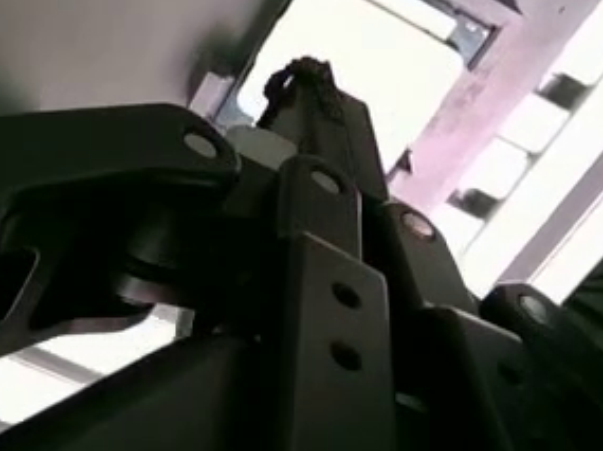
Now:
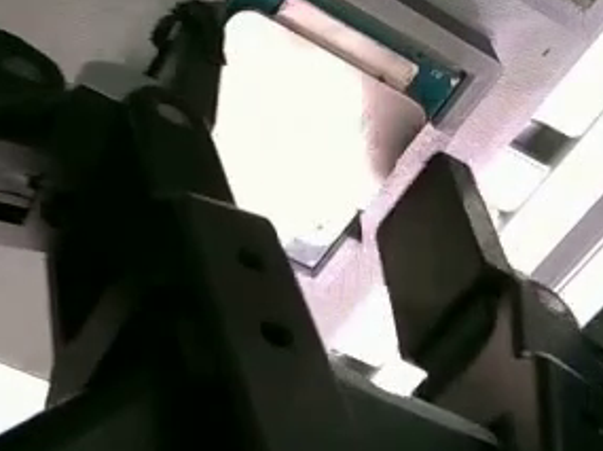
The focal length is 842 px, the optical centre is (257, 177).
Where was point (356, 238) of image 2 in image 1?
[406, 169]
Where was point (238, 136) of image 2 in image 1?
hidden
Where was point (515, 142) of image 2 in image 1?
[539, 91]
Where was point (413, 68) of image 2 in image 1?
[452, 23]
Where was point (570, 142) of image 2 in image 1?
[586, 90]
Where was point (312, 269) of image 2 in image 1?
hidden
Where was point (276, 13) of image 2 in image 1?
out of view
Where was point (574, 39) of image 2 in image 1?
out of view
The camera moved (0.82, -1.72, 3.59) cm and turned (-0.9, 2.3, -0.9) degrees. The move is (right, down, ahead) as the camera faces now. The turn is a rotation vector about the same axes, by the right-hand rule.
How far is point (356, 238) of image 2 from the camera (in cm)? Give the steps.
Same point in image 1: (406, 169)
Lens distortion: small
With the camera's turn undone = (406, 169) rotated by (0.9, -2.3, 0.9) degrees = (372, 158)
Shift in y = 158 - 238 = -80 px
Pixels from centre = 158 - 177 = -19 px
Depth = (focal length * move down - pixels from centre * move ahead) / shift = (842 * (-1.72) - (-19) * 3.59) / (-80) = (-1448.24 - (-68.21)) / (-80) = -1380.03 / (-80) = 17.3 cm
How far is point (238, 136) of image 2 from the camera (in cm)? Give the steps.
Same point in image 1: hidden, so can't triangulate
Estimated depth: about 16.2 cm
